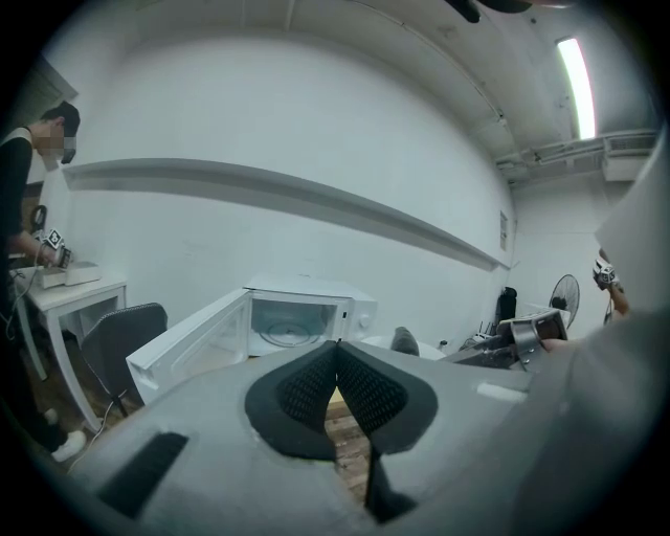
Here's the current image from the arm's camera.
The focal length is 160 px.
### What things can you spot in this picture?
I can see an open microwave, a gripper, a person in a cap, a white table, a grey chair, a fan and a ceiling light.

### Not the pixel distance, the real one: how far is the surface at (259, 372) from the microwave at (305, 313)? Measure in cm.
About 72.5 centimetres apart.

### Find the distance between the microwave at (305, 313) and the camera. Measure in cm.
Estimated at 75.9 centimetres.

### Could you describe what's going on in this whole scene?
A gripper with two dark, textured fingers is in the foreground, facing a white microwave with its door open in a white-walled room. On the left, a person in dark clothes and a cap stands at a small white table. A fan and a lit ceiling light can be seen on the right.

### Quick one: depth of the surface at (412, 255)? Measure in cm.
Close to 119.6 centimetres.

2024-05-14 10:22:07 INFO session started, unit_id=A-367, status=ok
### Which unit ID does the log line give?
A-367

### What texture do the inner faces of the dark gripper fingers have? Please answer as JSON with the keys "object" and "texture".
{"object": "gripper fingers", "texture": "a grid of small bumps or holes"}

